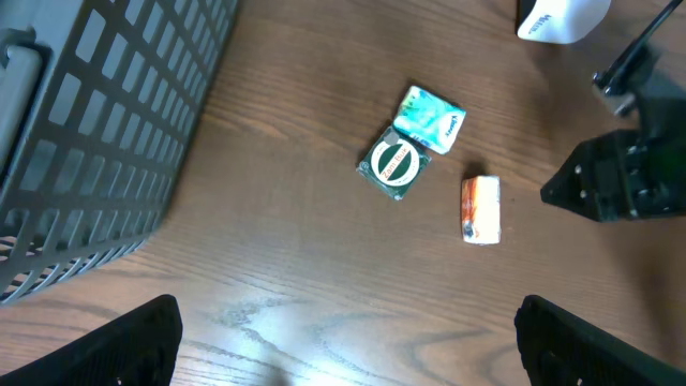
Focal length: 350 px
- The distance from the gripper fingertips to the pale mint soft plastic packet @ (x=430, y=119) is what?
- approx. 34.3 centimeters
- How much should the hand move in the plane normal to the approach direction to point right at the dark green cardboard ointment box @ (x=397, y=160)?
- right by 5.9 centimeters, down by 7.0 centimeters
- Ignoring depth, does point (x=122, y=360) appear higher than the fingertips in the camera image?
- no
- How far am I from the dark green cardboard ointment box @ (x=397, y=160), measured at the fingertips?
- approx. 32.0 centimeters
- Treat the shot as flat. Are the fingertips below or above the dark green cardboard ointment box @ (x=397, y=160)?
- below
